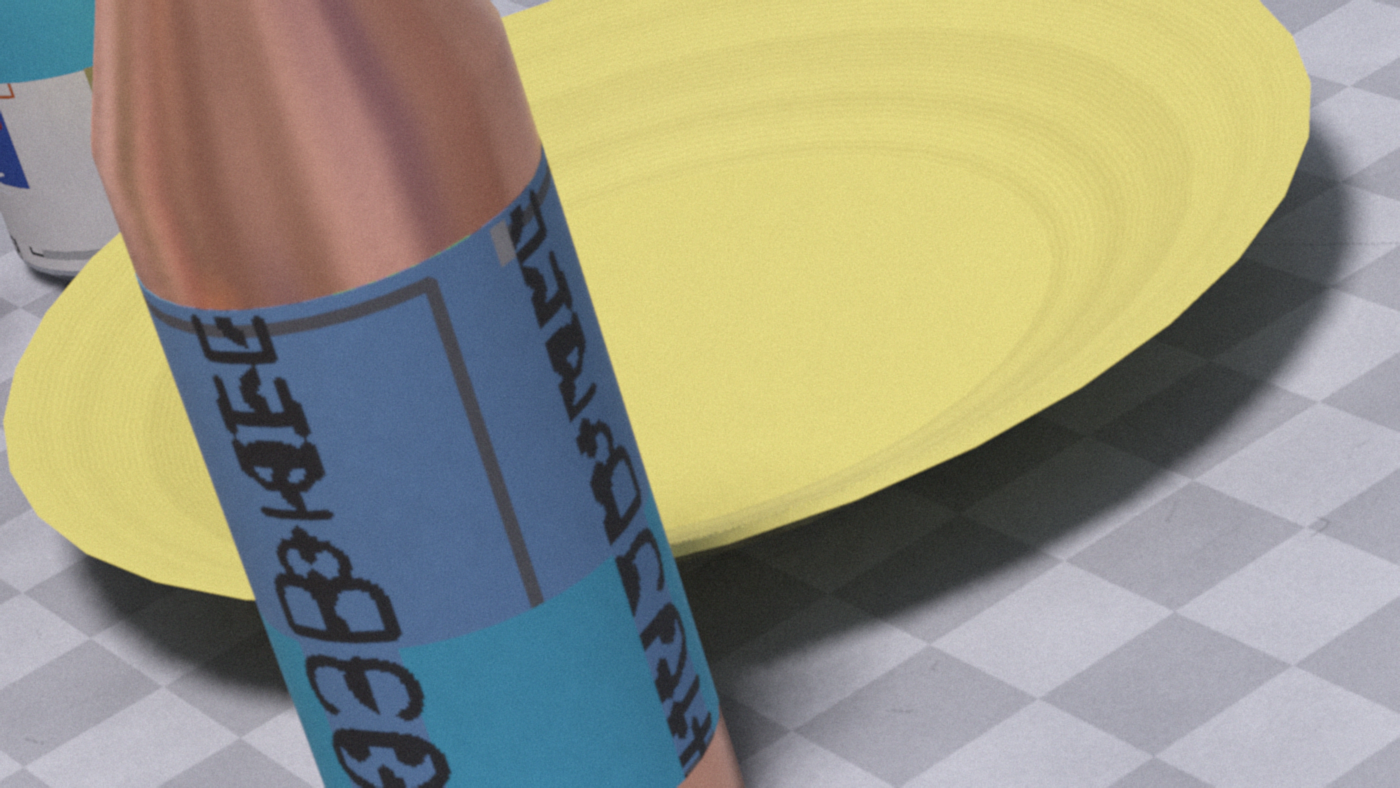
From this vantage point, how far off is pixel column 86, row 56?
Options: 22.0 cm | 72.3 cm | 12.2 cm | 39.9 cm
72.3 cm
From this vantage point, how far off is pixel column 399, row 126?
Options: 147.3 cm | 84.7 cm | 28.0 cm | 48.7 cm
48.7 cm
From this vantage point, how far off is pixel column 670, row 139?
Options: 72.0 cm | 148.7 cm
72.0 cm
From this vantage point, how far off is pixel column 364, row 127?
Options: 48.6 cm | 82.0 cm
48.6 cm
From this vantage point, how far off is pixel column 585, row 340?
Options: 51.6 cm | 28.5 cm
51.6 cm
